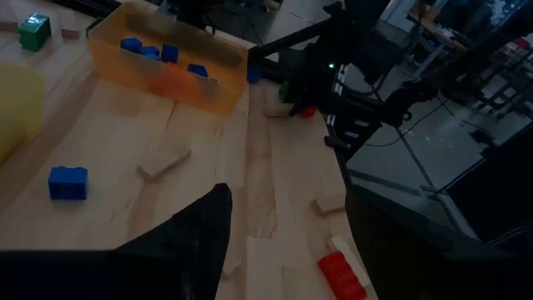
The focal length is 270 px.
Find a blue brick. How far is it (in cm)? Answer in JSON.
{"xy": [67, 178], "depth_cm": 27.6}
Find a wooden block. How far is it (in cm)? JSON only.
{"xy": [160, 161], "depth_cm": 36.1}
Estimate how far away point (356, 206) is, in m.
0.097
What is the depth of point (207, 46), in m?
0.596
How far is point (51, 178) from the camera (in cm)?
26.9
